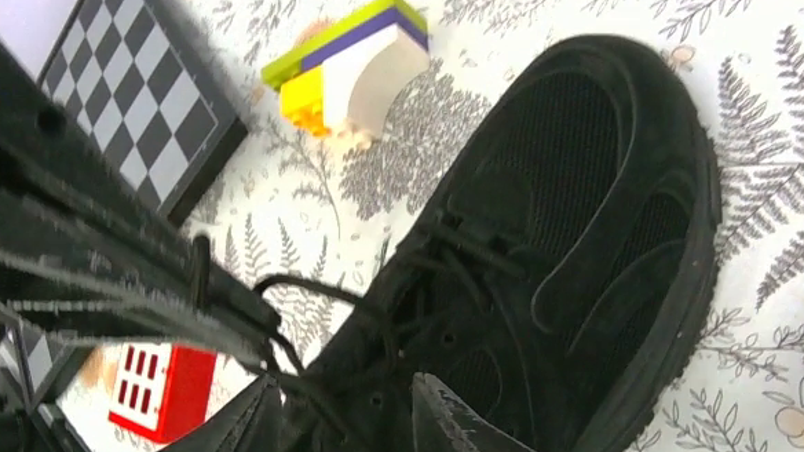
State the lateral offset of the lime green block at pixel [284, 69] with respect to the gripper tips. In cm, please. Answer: left: 4
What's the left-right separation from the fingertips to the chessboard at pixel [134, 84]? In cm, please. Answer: left: 17
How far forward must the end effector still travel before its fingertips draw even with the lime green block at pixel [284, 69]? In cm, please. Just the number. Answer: 24
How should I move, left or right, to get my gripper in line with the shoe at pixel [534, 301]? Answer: right
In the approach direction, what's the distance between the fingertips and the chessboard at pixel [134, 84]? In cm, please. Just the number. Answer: 36
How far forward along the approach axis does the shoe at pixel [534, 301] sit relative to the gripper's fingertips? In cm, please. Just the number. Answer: 4
